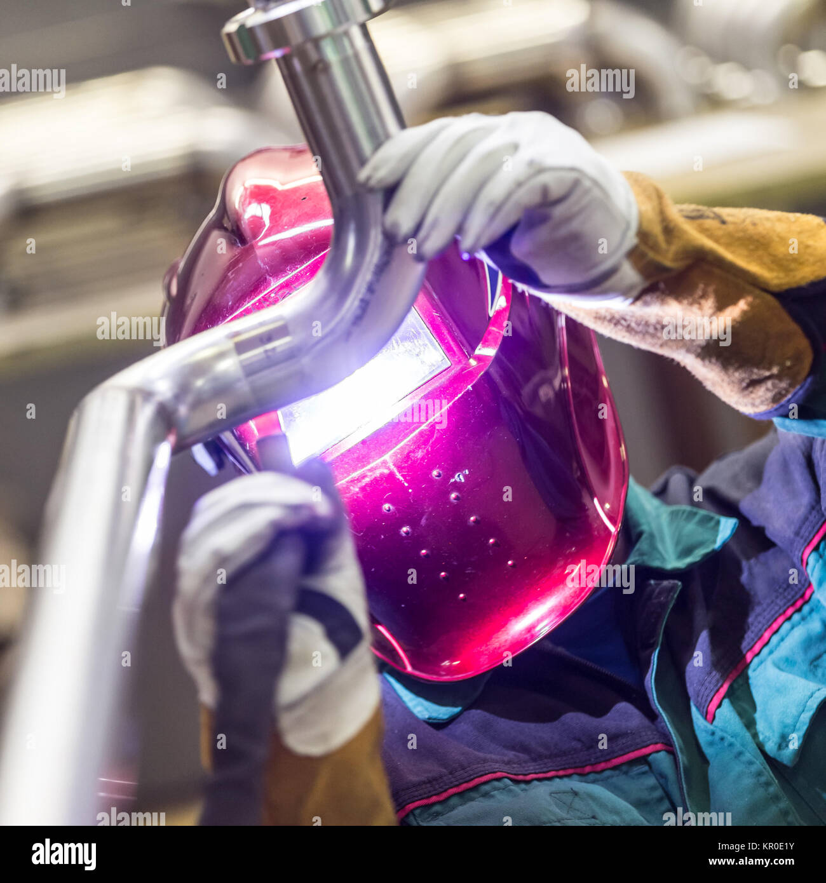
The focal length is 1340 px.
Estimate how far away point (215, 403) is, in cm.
63.5
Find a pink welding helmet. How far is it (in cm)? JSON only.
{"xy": [431, 430], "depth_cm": 86.6}
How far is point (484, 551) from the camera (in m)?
0.872
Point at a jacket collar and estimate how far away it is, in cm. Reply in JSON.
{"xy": [649, 550], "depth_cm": 92.2}
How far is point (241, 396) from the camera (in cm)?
63.9
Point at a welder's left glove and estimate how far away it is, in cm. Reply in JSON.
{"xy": [618, 250], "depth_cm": 72.2}
